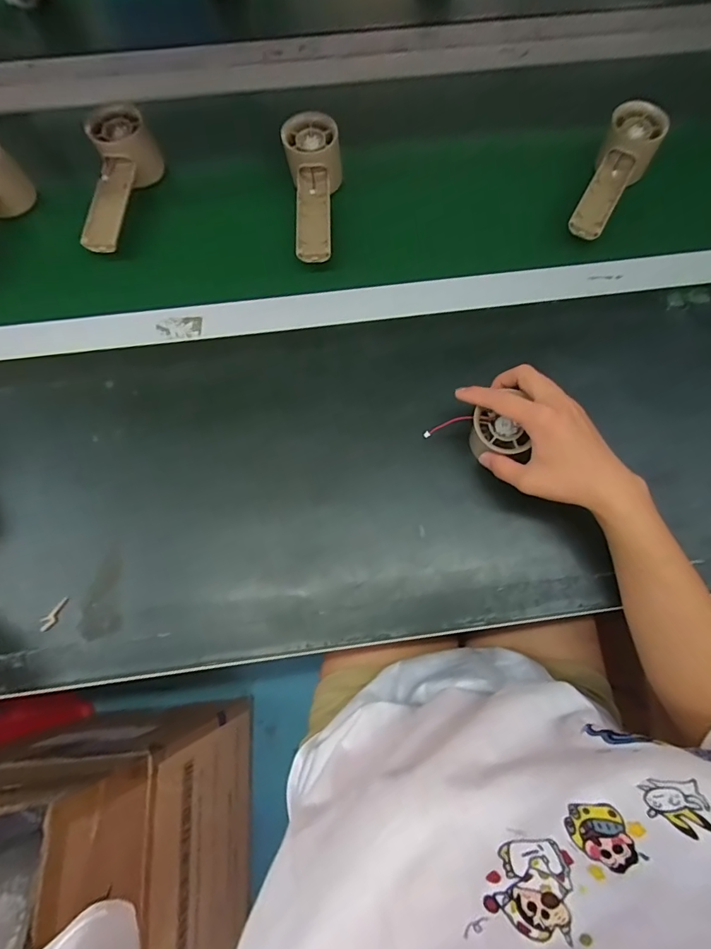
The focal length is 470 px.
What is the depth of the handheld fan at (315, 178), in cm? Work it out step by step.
Opposite edges: (307, 111), (326, 262)
True size ≈ 15.9 cm
Size in pixels = √((326 − 307)² + (262 − 111)²) = 152 px
Distance from the camera = focal length × true size ÷ size in pixels = 470 × 15.9 ÷ 152 = 49.2 cm
